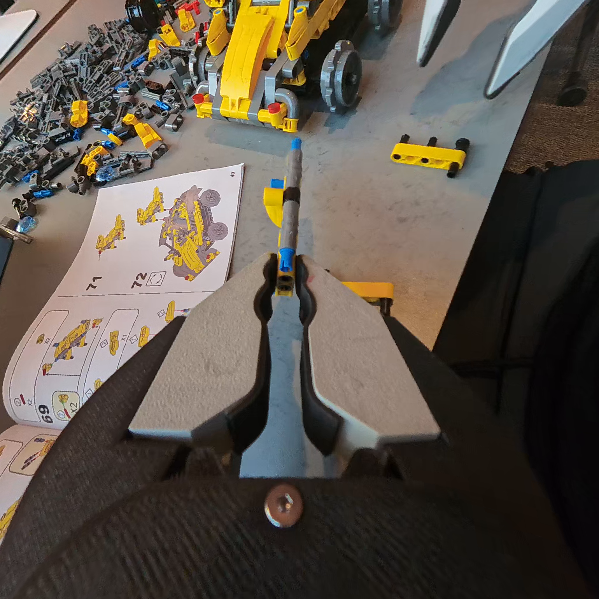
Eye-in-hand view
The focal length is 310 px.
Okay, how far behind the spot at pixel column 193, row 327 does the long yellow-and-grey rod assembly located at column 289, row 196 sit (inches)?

1.6 inches

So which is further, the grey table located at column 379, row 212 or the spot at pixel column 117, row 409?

The grey table located at column 379, row 212

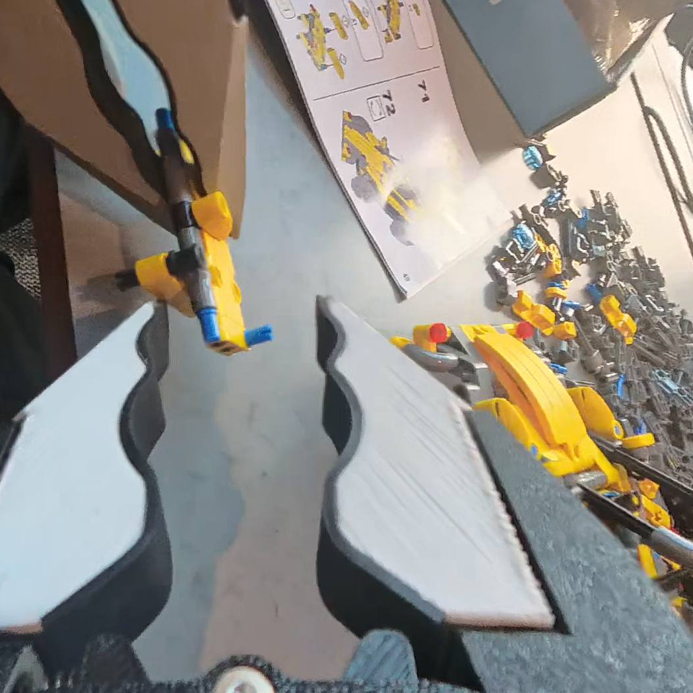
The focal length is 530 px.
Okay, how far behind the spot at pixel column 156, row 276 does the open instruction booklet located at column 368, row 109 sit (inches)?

5.5 inches

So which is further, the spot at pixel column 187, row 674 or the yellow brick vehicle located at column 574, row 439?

The yellow brick vehicle located at column 574, row 439

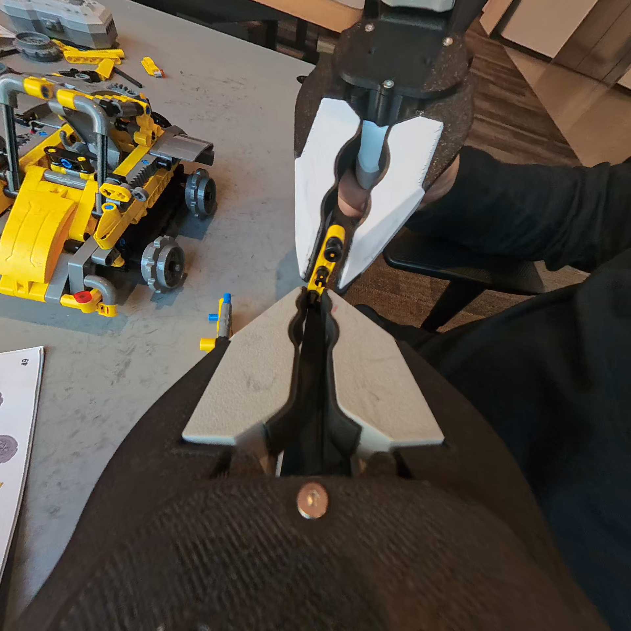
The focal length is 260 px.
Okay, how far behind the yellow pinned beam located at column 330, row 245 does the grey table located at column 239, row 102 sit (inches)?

9.5 inches

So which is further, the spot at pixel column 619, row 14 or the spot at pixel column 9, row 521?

The spot at pixel column 619, row 14

